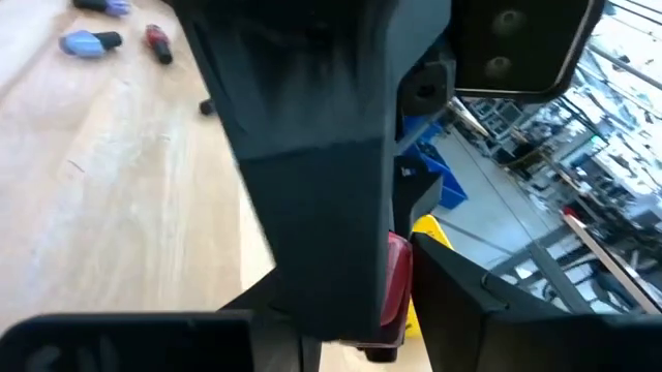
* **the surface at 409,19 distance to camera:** 6.8 cm
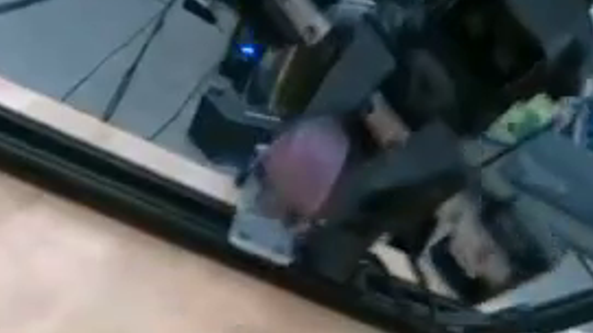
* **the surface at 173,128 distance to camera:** 322.6 cm
